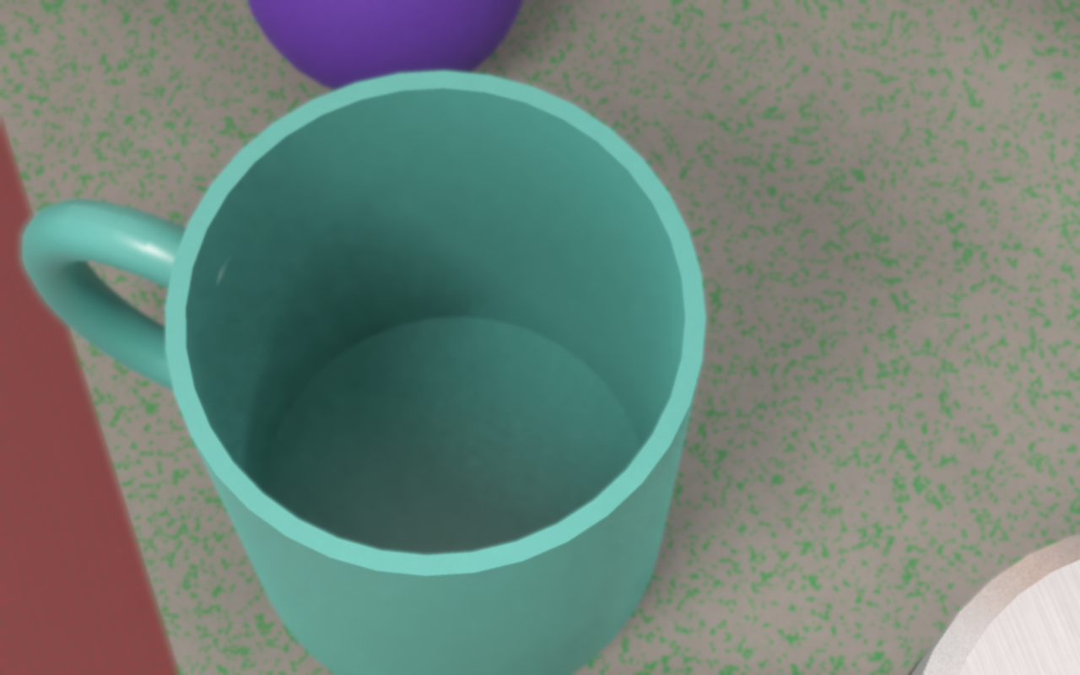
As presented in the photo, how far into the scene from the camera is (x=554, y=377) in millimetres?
411

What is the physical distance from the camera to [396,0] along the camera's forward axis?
39.1 centimetres

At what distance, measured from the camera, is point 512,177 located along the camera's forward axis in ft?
1.152

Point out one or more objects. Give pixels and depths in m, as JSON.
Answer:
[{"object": "mug", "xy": [418, 365], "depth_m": 0.412}]

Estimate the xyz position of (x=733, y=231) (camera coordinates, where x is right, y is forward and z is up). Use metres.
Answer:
(0.039, 0.427, 0.021)

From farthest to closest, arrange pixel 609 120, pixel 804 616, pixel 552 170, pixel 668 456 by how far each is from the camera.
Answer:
pixel 609 120 → pixel 804 616 → pixel 552 170 → pixel 668 456

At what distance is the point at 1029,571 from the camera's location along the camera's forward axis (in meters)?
0.291

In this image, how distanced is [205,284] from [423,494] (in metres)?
0.091

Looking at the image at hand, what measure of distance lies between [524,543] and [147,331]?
11.1 centimetres

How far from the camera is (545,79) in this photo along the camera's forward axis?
438mm

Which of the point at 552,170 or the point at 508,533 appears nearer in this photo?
the point at 552,170

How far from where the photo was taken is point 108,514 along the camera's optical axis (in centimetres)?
122.4

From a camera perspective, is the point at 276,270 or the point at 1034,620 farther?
the point at 276,270

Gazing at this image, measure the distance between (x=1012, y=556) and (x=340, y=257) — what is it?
5.47 inches

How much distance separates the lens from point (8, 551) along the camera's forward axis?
1216 mm

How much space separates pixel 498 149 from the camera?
13.49 inches

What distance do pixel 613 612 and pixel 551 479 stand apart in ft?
0.126

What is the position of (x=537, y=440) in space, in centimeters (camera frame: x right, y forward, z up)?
(-0.1, 40.7, -2.0)
